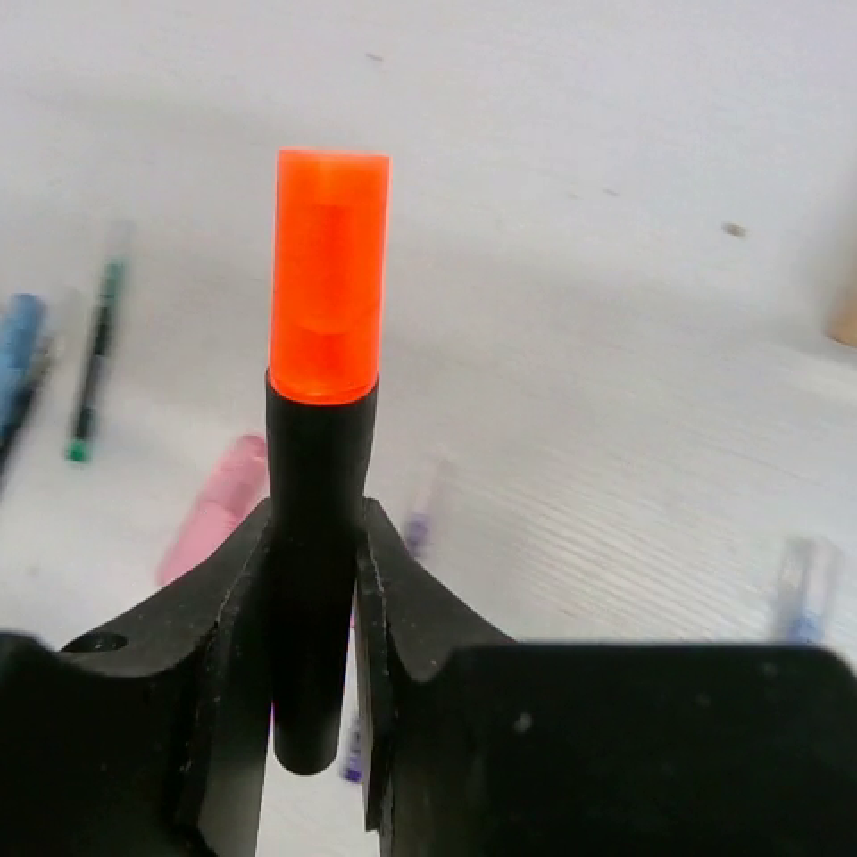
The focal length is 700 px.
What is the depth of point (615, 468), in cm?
29.5
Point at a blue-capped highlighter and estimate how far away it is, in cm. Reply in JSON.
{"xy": [11, 349], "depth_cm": 38.9}
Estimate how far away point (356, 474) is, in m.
0.106
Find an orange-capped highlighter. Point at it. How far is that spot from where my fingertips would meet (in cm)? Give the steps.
Where the fingertips would meet: at (320, 517), depth ~ 14.9 cm
Orange-capped highlighter: at (332, 191), depth ~ 8.6 cm
Forward = object depth - fingertip depth = 8.6 - 14.9 = -6.3 cm
Right of the fingertips ~ 0.4 cm
Down from the fingertips ~ -4.7 cm
Straight-line distance = sqrt(forward**2 + right**2 + down**2) = sqrt((-6.3)**2 + 0.4**2 + (-4.7)**2) = 7.9 cm
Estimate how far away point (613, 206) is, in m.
0.321
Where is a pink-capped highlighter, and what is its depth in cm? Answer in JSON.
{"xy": [232, 490], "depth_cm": 33.3}
